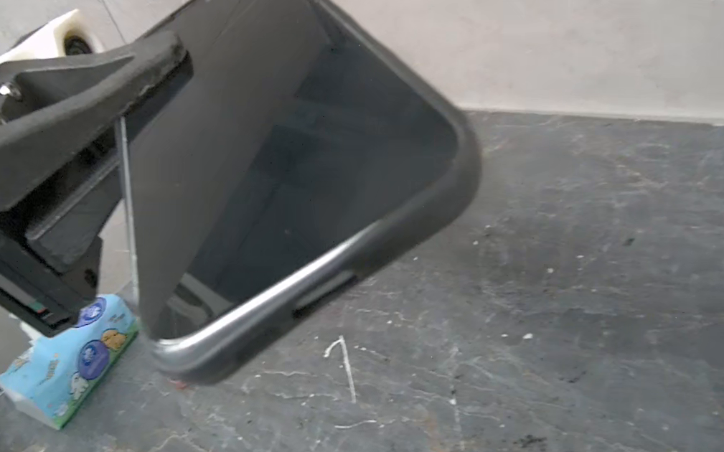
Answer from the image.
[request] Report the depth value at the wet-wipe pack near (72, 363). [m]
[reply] The distance between the lens and the wet-wipe pack near (72, 363) is 0.455m.
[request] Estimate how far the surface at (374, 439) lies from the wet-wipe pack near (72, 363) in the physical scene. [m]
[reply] A string stretched from the wet-wipe pack near (72, 363) to the surface at (374, 439) would measure 0.321m.
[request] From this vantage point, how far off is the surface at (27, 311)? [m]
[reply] The camera is separated from the surface at (27, 311) by 0.151m.
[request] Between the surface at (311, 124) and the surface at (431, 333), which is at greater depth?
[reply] Between the surface at (311, 124) and the surface at (431, 333), the more distant from the lens is the surface at (431, 333).
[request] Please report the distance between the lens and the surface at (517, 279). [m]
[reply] Relative to the camera, the surface at (517, 279) sits at a depth of 0.444m.
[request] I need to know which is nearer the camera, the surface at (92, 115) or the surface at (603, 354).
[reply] Checking the surface at (92, 115) against the surface at (603, 354), the one with less depth is the surface at (92, 115).
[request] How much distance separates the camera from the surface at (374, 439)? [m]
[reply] Looking through the camera, the surface at (374, 439) is about 0.366m away.
